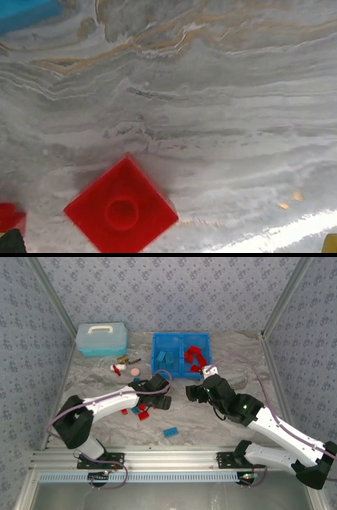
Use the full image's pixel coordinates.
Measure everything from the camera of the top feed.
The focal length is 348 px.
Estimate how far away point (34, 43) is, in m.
0.148
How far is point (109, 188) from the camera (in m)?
0.132
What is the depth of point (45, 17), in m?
0.145
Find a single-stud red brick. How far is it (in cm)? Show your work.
Position in the image: (121, 211)
Endpoints: (89, 239), (155, 185)
Span in the image = √((155 − 89)² + (239 − 185)²) = 85 px
True span ≈ 3.2 cm
Depth = focal length × true span ÷ span in the image = 348 × 3.2 ÷ 85 = 13.1 cm
